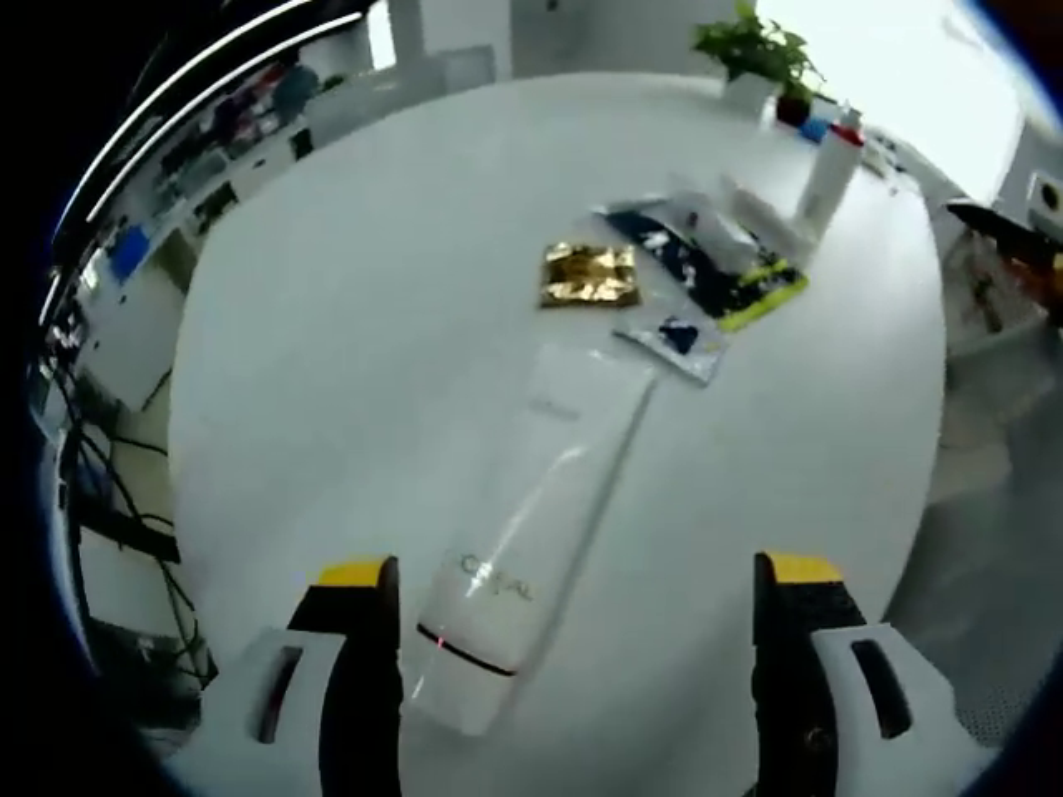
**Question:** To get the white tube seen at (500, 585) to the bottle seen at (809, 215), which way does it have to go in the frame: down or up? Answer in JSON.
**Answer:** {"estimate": "up"}

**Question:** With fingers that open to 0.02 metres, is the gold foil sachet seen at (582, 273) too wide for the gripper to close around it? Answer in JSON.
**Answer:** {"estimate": true}

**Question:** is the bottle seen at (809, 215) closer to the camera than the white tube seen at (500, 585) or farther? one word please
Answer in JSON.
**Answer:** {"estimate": "farther"}

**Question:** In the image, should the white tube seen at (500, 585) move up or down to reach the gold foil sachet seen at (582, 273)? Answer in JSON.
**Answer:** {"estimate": "up"}

